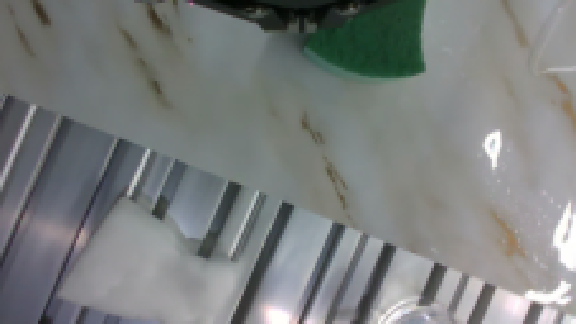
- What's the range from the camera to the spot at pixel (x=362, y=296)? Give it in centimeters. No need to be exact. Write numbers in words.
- thirty-five centimetres
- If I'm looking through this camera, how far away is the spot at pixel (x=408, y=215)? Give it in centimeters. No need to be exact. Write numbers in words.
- thirty-five centimetres
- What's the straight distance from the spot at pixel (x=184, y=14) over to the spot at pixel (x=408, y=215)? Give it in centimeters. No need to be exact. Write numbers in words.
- twenty-one centimetres
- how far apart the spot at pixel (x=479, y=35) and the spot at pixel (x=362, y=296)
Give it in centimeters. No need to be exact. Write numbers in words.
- twenty centimetres
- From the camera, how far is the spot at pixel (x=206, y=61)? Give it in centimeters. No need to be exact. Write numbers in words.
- thirty-three centimetres
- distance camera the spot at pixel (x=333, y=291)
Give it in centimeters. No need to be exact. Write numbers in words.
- thirty-five centimetres
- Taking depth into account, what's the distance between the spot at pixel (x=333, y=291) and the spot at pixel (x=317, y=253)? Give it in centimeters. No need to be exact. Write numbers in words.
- three centimetres
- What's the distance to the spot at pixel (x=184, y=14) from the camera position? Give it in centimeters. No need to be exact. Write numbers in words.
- thirty-three centimetres
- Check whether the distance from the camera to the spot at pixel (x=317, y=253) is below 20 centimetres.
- no
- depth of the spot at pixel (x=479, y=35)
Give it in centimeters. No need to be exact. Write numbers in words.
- thirty-four centimetres
